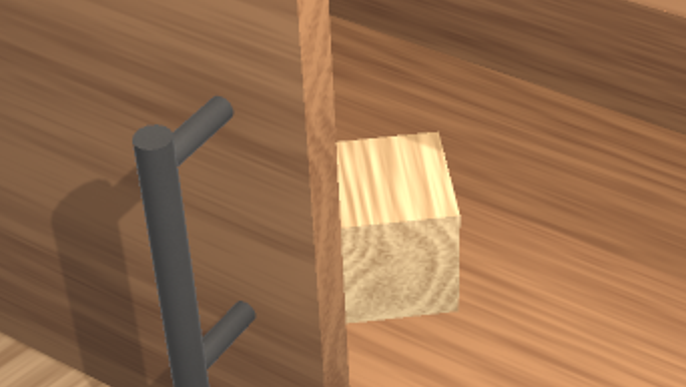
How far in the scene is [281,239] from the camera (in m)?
0.452

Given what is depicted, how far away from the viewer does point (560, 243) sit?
1.959 feet

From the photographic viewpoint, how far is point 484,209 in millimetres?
614

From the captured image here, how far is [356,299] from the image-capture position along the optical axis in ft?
1.841

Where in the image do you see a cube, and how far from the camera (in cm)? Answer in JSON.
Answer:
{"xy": [398, 227], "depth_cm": 54.0}

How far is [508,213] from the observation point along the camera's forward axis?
61.2 cm

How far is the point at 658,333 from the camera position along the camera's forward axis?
558mm

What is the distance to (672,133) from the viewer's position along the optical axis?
64.6 centimetres
